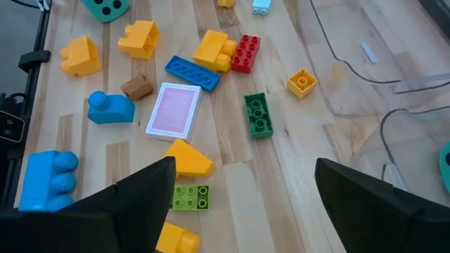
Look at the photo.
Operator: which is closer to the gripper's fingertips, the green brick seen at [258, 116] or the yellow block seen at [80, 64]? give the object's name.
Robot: the green brick
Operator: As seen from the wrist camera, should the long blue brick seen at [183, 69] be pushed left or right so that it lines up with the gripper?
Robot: right
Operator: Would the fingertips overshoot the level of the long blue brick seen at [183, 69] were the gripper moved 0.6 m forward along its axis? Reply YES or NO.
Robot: YES
